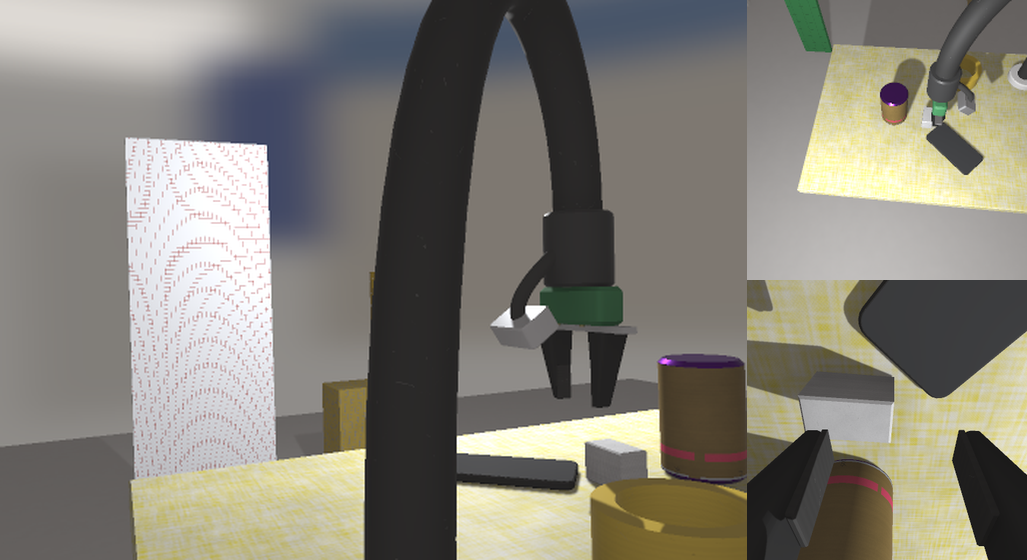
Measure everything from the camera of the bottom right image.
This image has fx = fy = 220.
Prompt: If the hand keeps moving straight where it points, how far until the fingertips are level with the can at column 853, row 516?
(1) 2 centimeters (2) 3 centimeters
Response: (1) 2 centimeters

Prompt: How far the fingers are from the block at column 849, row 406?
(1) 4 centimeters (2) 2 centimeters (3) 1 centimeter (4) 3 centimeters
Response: (1) 4 centimeters

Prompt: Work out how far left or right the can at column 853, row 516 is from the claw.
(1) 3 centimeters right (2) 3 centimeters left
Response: (2) 3 centimeters left

